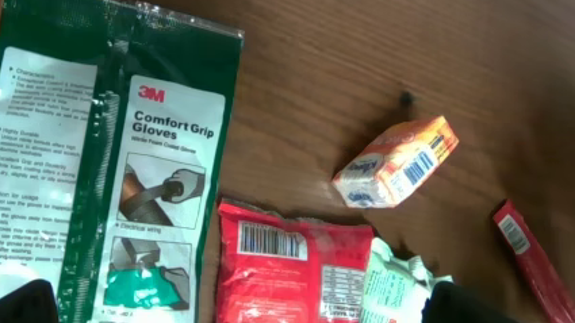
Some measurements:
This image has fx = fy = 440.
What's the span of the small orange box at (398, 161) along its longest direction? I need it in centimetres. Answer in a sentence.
The longest visible dimension of the small orange box at (398, 161) is 8.6 cm.
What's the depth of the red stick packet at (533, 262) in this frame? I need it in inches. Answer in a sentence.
The depth of the red stick packet at (533, 262) is 14.5 in.
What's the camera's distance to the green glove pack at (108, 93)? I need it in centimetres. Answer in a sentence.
The green glove pack at (108, 93) sits 25.3 cm from the camera.
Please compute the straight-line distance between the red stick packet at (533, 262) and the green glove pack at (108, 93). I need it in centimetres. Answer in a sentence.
The distance of the red stick packet at (533, 262) from the green glove pack at (108, 93) is about 36.8 cm.
